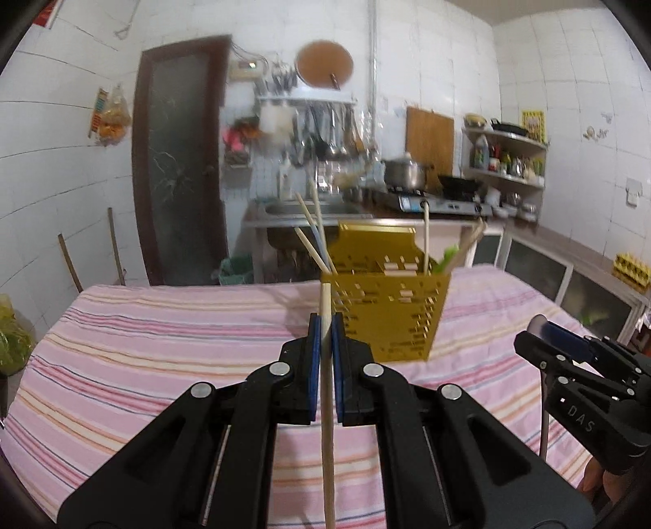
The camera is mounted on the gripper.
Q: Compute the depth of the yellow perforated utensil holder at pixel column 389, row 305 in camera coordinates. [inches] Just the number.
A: 10.9
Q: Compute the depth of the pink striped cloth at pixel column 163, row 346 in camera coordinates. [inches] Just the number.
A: 11.6
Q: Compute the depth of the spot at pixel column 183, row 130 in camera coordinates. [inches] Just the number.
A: 48.6
